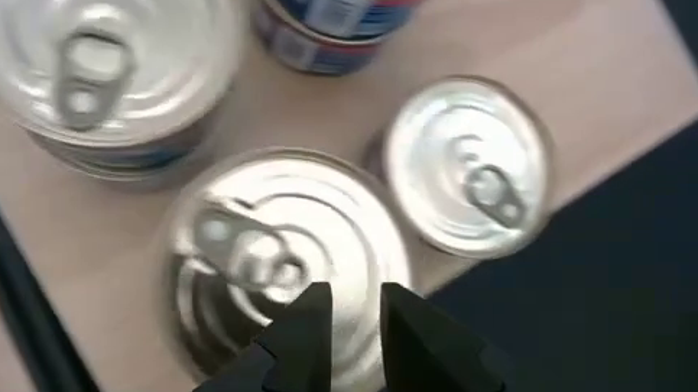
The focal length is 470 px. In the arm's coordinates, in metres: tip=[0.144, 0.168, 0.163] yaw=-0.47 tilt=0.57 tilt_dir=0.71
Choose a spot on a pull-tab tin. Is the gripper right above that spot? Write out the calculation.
Pull-tab tin: pixel (265, 266)
Spot straight below the gripper: (262, 311)
Offset right in the picture ≈ -0.015 m
Offset up in the picture ≈ 0.015 m
Picture right, in the arm's axes = (cos(yaw), sin(yaw)) = (cos(-0.47), sin(-0.47)) = (0.892, -0.453)
Picture up, in the arm's axes = (-sin(yaw), cos(yaw)) = (0.453, 0.892)
Move = offset right × picture right + offset up × picture up = -0.015 × (0.892, -0.453) + 0.015 × (0.453, 0.892) = (-0.007, 0.020) m
Target = tip + move = (0.144, 0.168) + (-0.007, 0.020) = (0.137, 0.188) m
Length of the move = √((-0.007)² + 0.020²) = 0.021 m
Lined up (within 0.02 m)? 0.021 ≥ 0.02, so no
